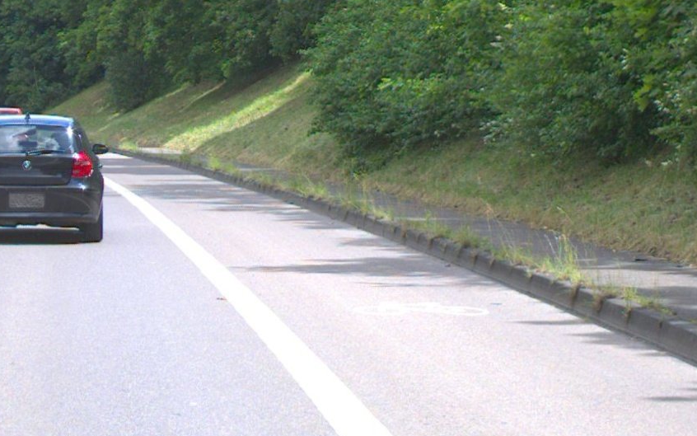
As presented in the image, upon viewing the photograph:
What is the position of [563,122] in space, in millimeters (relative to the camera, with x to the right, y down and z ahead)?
(2819, -1246, 37156)

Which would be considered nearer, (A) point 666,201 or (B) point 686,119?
(A) point 666,201

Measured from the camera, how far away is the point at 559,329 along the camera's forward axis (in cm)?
1981

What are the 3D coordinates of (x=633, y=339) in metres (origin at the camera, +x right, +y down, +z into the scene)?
(1.90, 0.80, 19.11)

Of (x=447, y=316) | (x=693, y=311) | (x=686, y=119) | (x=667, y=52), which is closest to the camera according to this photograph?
(x=693, y=311)

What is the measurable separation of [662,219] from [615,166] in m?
6.74

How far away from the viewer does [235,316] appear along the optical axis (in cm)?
2032

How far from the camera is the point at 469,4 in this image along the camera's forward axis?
136ft

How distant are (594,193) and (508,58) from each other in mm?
8414

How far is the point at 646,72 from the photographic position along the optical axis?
1224 inches

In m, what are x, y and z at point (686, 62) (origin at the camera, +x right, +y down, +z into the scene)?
(3.49, -1.60, 29.47)

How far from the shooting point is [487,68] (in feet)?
140

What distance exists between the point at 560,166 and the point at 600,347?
18645 mm

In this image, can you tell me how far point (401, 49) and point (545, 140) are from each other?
38.6ft

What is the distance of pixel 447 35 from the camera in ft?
153

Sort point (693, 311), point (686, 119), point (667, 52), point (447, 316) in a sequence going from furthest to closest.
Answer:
point (686, 119) → point (667, 52) → point (447, 316) → point (693, 311)

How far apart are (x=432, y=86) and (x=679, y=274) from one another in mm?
18938

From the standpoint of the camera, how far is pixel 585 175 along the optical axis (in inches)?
1362

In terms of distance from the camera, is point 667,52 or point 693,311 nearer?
point 693,311

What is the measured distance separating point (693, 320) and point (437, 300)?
4.38 meters

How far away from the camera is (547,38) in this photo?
3580cm

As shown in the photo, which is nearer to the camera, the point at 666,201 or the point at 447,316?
the point at 447,316

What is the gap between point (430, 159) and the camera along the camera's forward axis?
1837 inches
